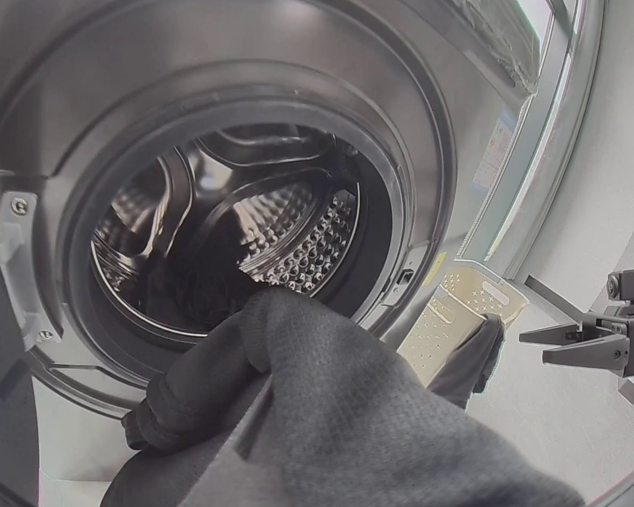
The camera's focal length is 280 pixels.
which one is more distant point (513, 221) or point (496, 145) Point (513, 221).
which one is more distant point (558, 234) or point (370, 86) Point (558, 234).
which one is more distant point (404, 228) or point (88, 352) Point (404, 228).
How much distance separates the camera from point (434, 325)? 66.3 cm.
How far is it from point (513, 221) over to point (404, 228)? 194.3 cm.
